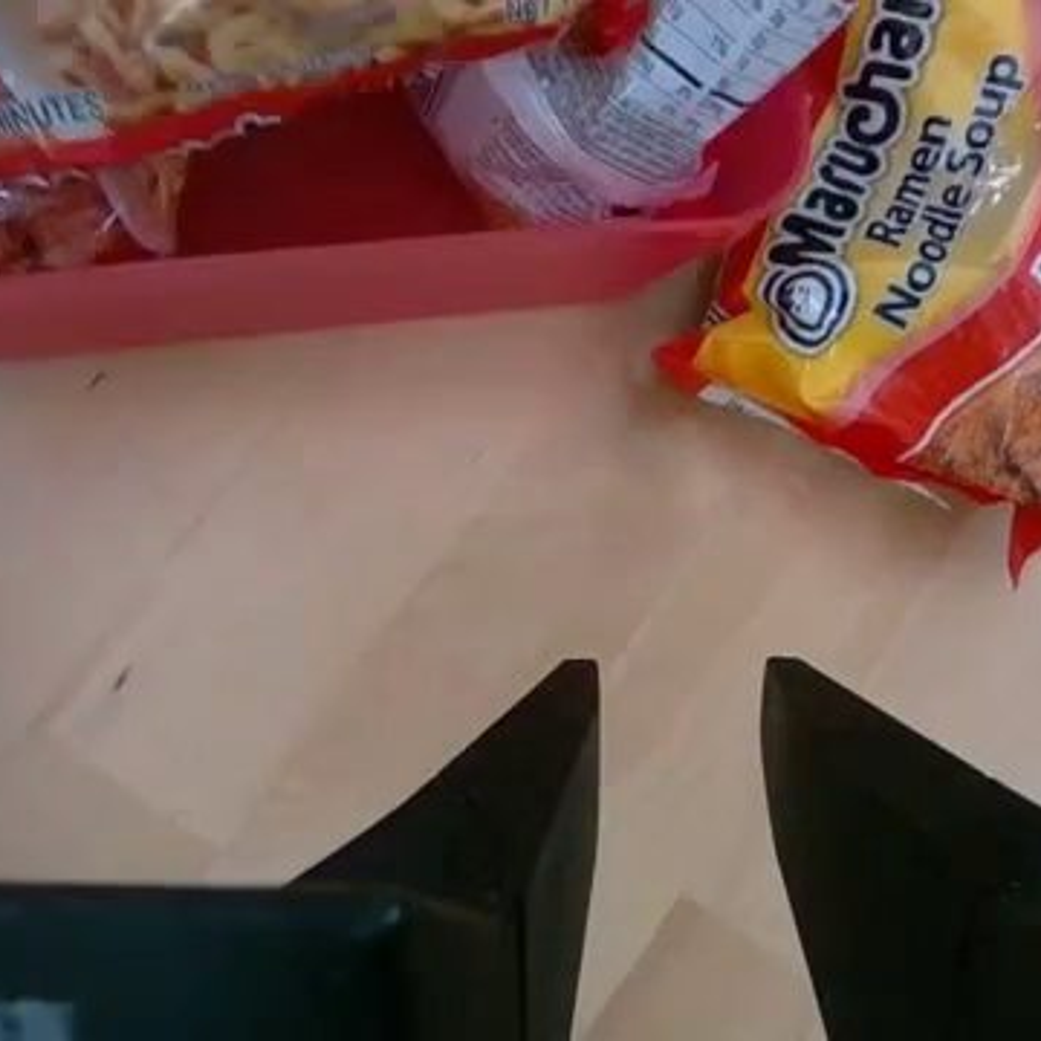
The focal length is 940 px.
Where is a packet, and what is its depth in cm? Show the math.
Location: (576, 131)
Endpoints: (458, 167), (805, 56)
Apparent span = sqrt((805 - 458)^2 + (167 - 56)^2) = 364 px
Actual span: about 6.8 cm
Distance from the camera = focal length * actual span / apparent span = 940 * 6.8 / 364 = 17.6 cm
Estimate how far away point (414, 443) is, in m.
0.215
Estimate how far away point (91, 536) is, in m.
0.199
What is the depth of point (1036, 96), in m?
0.204
